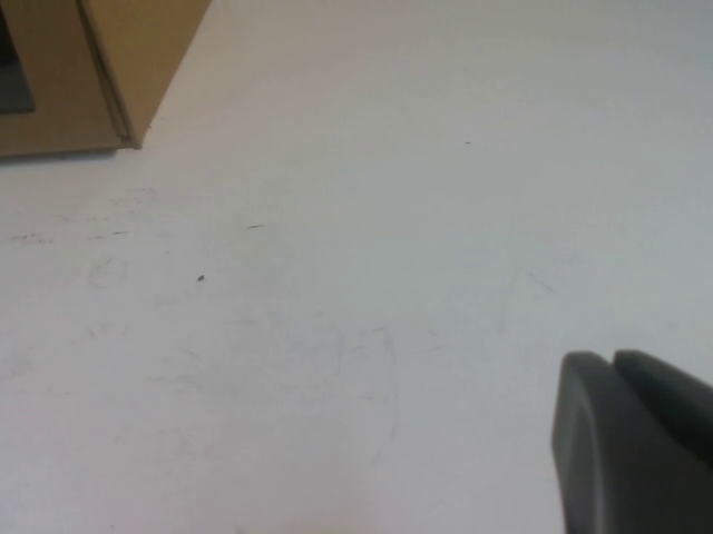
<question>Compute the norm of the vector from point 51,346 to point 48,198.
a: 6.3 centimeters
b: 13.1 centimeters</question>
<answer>b</answer>
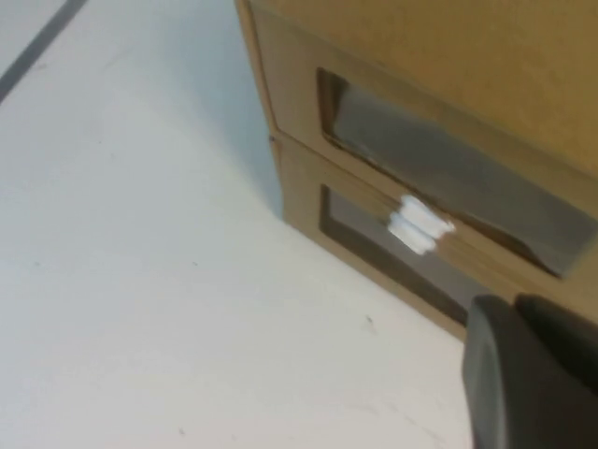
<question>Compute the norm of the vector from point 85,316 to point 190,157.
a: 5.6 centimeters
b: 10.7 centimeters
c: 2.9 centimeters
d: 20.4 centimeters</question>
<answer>d</answer>
